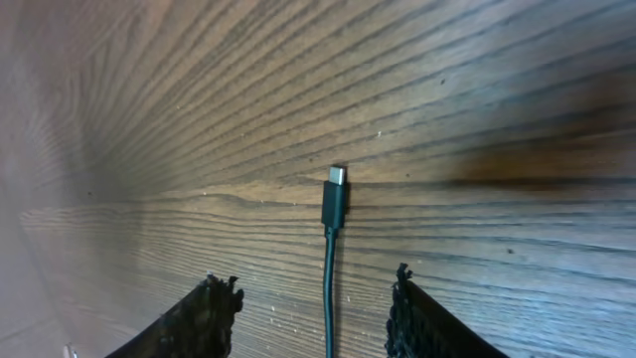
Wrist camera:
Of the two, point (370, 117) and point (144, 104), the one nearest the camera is point (370, 117).
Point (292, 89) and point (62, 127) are 0.333 metres apart.
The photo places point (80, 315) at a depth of 0.564 metres.
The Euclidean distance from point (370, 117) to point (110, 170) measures 0.275 metres.
